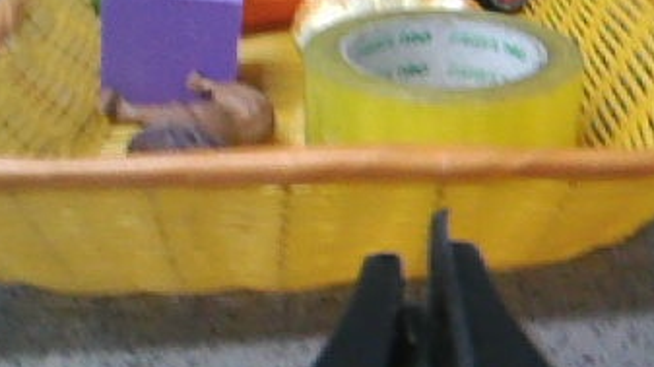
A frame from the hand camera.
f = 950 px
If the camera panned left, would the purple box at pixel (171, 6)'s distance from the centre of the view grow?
no

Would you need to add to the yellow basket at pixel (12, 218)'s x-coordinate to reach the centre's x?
yes

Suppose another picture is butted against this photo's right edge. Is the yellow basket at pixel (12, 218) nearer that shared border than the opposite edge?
no

